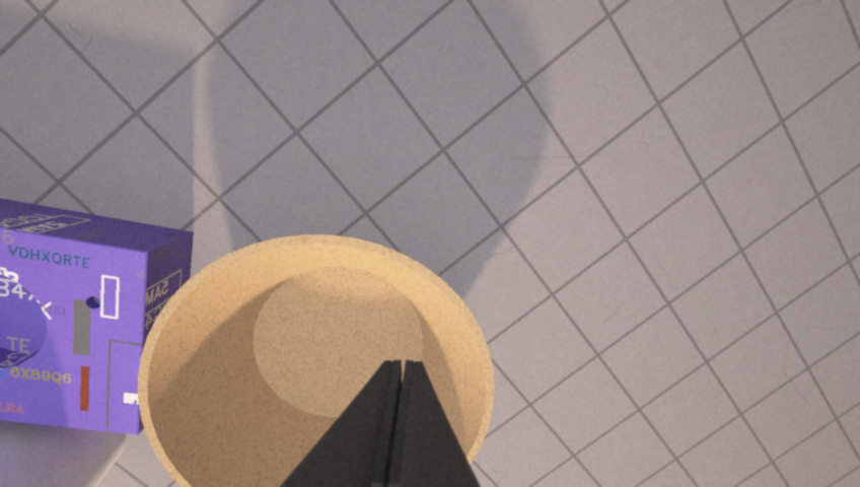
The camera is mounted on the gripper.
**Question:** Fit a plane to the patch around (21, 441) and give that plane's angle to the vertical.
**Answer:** 2°

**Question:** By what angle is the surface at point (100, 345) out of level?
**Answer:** 0°

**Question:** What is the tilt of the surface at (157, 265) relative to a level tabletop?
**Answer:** 90°

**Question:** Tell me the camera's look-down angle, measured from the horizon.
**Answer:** 75°

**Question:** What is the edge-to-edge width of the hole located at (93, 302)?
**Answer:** 0.2 in

